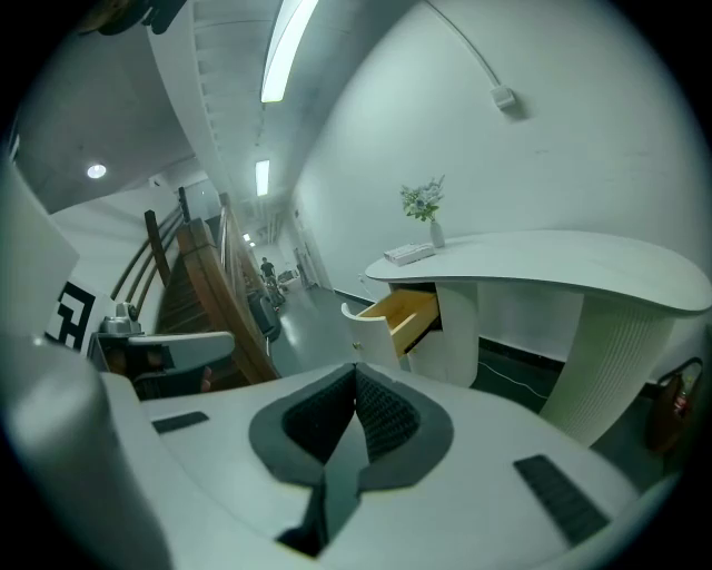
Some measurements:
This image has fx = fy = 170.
> Depth estimate for the spot at pixel (312, 194), please. A rough figure will do.
231 centimeters
> How much larger is the depth of the spot at pixel (256, 320) than that of the spot at pixel (381, 173)? A rough figure will do.
77 centimeters
> What's the z-distance of the spot at pixel (396, 206) from the camera? A rough figure will do.
114 centimeters
> Find the distance between the spot at pixel (254, 279) and the camera. A rough figure will do.
248 centimeters
> Can you tell how far the spot at pixel (441, 150) is from the camera? A rough figure will do.
70 centimeters
